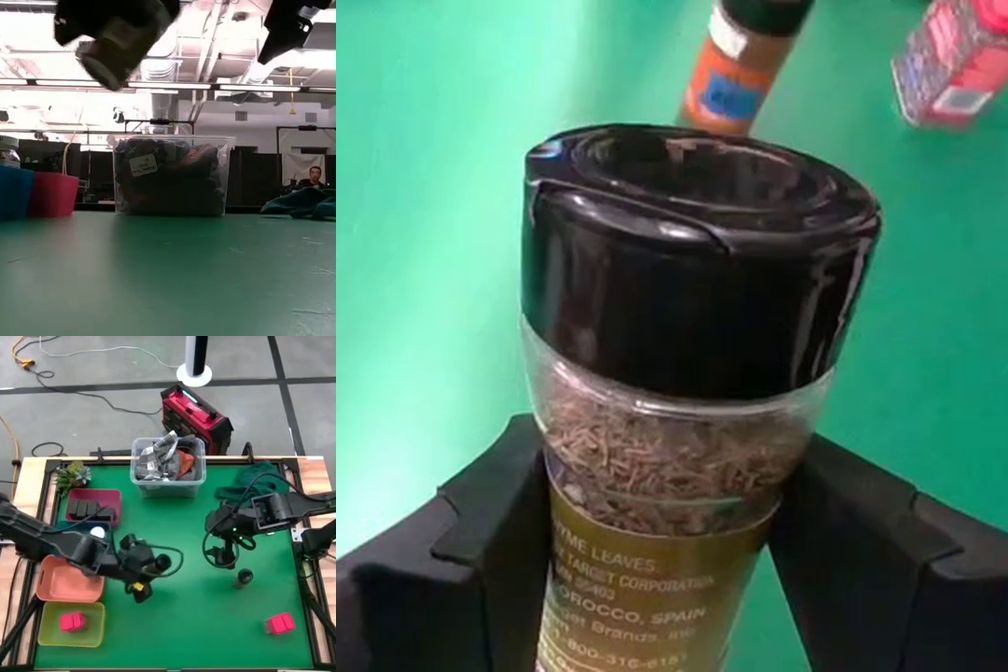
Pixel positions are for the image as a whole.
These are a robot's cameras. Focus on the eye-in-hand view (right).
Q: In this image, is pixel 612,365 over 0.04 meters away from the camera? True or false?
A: True
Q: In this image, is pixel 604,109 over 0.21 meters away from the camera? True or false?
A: True
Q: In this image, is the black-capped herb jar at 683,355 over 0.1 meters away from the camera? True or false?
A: False
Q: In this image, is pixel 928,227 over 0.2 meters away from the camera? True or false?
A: True
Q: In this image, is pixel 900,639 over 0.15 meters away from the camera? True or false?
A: False
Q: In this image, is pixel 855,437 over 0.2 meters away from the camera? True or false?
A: True
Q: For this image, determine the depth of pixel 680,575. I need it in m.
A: 0.082
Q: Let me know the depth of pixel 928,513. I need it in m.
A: 0.072
